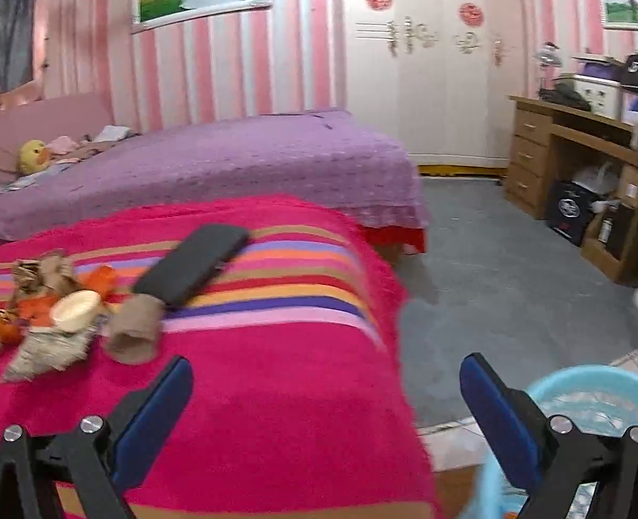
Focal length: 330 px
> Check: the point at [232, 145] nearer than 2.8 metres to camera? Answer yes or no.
Yes
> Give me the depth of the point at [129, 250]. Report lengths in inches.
15.7 inches
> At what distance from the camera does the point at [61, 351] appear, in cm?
21.6 centimetres
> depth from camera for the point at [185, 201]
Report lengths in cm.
100.6 centimetres
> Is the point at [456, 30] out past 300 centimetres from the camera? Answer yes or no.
No
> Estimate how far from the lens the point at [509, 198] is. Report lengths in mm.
1966 millimetres
